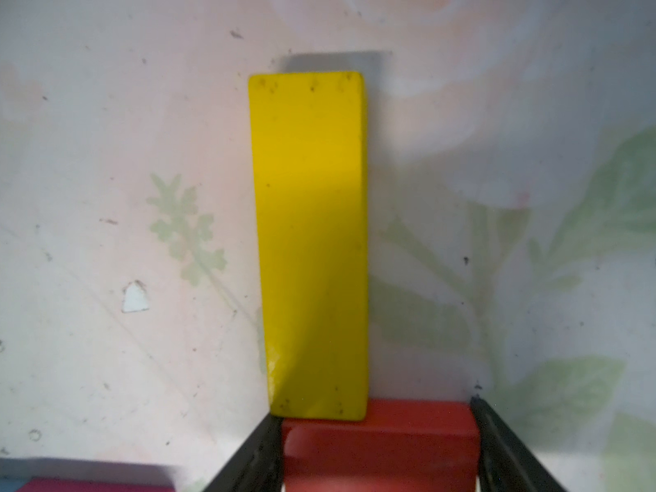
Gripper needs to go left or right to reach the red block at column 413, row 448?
Right.
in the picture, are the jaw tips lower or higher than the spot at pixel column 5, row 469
Higher.
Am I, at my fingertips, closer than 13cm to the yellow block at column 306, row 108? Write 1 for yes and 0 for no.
1
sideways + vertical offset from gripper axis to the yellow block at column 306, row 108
1.7cm to the left, 8.7cm up.
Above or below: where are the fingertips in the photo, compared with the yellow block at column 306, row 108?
Below.
